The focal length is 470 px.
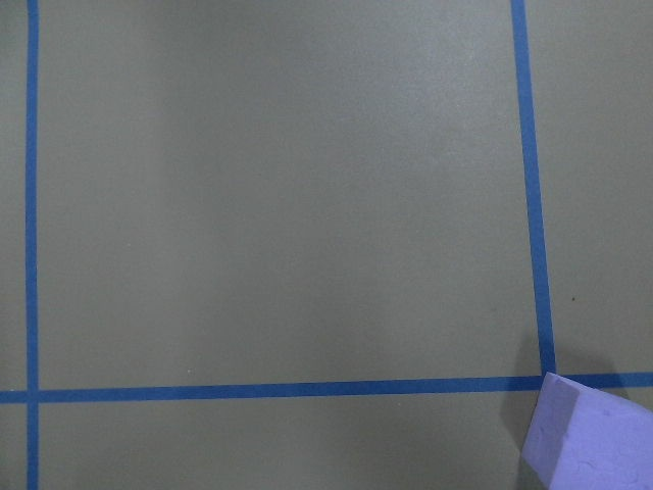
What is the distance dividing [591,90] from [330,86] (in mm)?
192

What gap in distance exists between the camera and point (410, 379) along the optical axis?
34.1cm

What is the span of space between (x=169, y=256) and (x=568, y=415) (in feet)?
0.97

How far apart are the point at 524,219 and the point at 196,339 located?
10.28 inches

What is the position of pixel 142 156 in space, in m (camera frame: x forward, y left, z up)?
(0.381, 0.149, 0.070)

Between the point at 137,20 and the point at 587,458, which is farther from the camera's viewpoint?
the point at 137,20

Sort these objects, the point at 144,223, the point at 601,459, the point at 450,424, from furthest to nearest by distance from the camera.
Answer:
the point at 144,223 > the point at 450,424 > the point at 601,459

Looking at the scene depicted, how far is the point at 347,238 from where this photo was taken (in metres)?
0.35

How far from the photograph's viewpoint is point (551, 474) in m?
0.27

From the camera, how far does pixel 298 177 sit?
364 millimetres

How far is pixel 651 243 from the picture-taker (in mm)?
329

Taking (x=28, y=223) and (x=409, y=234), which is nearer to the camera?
(x=409, y=234)

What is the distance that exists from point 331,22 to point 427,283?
0.22 meters

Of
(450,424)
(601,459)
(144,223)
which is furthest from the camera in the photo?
(144,223)

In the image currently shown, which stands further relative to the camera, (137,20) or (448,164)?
(137,20)

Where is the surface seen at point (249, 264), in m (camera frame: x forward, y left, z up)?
(0.362, 0.060, -0.017)

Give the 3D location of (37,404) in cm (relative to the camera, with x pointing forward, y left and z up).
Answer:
(37.3, 23.0, -12.8)

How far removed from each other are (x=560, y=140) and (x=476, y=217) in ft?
0.27

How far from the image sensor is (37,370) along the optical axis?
0.38 metres

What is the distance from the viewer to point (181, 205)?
373 millimetres

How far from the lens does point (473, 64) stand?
0.35m

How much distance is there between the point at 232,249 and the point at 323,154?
0.335 ft

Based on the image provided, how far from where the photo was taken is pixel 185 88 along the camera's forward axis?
381 millimetres
